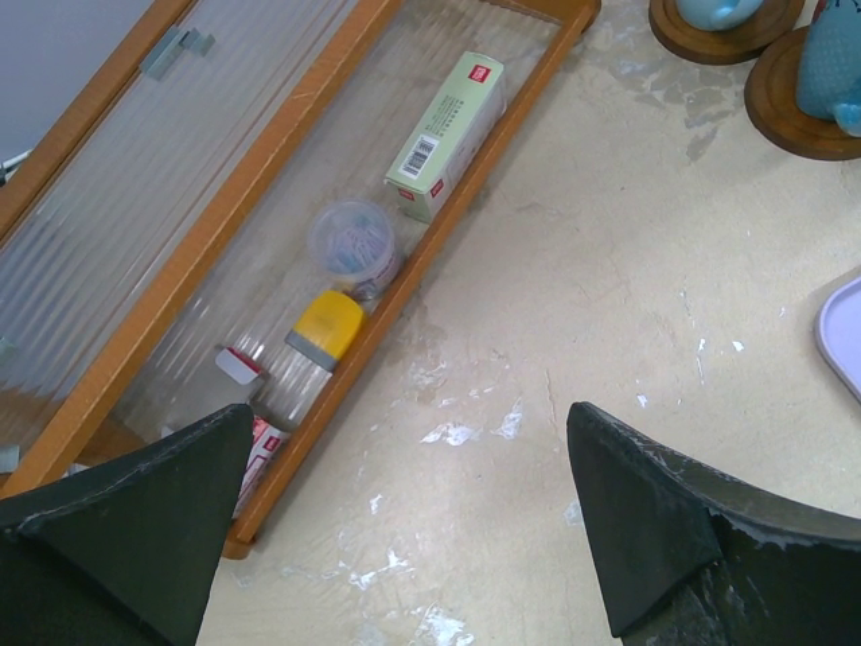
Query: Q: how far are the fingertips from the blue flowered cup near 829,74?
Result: Close to 35.8 centimeters.
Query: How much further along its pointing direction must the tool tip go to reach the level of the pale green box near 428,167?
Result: About 24.1 centimeters, forward only.
